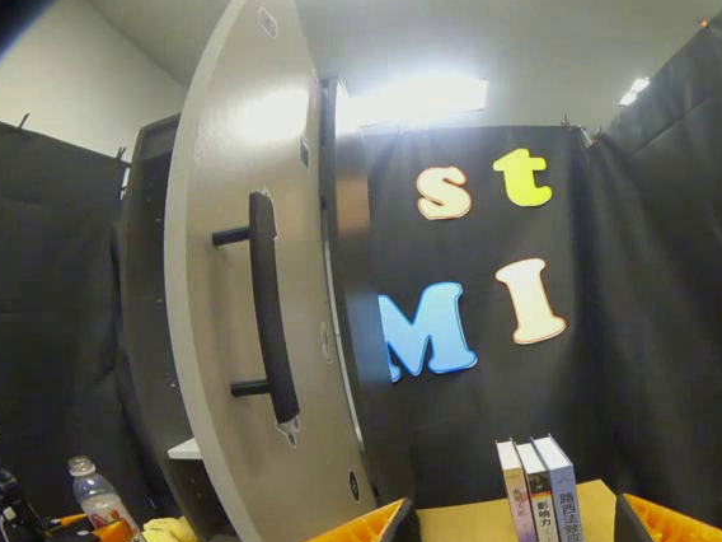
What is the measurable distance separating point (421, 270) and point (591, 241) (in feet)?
1.815

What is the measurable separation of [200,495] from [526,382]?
35.77 inches

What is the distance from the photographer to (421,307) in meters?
1.201

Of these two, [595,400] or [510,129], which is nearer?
[595,400]

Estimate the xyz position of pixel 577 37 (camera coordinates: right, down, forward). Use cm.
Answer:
(122.3, -187.5, 205.1)

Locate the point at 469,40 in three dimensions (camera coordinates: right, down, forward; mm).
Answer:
(537, -1780, 2271)

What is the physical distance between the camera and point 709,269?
24.97 inches

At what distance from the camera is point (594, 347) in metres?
1.008

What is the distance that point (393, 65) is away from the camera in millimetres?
2595

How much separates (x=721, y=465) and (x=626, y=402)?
0.362 metres

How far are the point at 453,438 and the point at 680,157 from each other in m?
1.062

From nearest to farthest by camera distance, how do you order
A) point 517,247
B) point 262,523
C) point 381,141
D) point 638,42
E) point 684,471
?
point 262,523 < point 684,471 < point 517,247 < point 381,141 < point 638,42

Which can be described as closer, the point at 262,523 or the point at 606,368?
the point at 262,523

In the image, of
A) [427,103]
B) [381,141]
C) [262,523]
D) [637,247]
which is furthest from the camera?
[427,103]

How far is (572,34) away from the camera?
203.1cm

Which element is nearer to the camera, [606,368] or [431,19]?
[606,368]

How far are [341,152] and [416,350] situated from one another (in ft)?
2.444

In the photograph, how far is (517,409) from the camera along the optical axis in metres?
1.009

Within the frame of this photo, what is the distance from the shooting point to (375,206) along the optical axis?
1369 millimetres

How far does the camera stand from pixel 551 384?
39.62 inches

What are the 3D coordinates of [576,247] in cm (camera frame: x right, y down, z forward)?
(67.3, -9.9, 115.4)

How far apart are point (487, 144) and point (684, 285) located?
36.49 inches

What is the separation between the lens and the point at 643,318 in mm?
894
